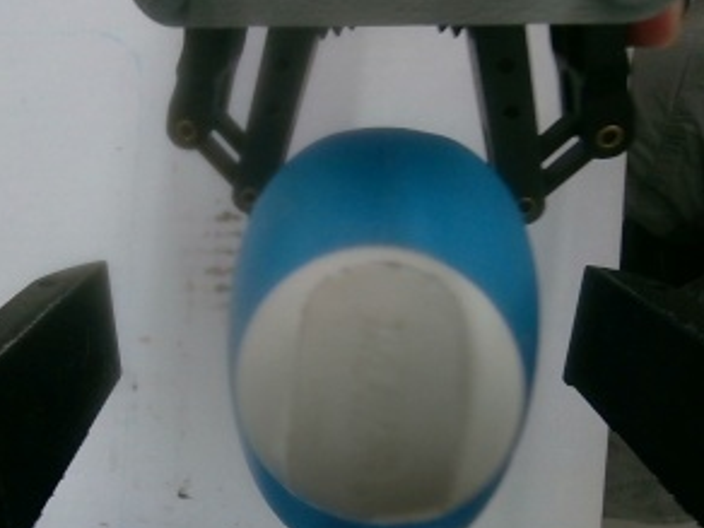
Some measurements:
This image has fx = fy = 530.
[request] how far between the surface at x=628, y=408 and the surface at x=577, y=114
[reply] around 5.6 cm
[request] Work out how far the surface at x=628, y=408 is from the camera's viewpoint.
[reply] around 10.5 cm
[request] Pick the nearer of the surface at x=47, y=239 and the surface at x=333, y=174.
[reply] the surface at x=333, y=174
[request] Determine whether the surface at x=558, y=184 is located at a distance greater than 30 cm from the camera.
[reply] no
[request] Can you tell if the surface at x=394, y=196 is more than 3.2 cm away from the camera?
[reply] yes
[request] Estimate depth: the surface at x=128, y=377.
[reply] around 32.4 cm
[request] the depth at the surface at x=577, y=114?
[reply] around 10.0 cm
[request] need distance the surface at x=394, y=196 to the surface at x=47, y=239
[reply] around 33.4 cm
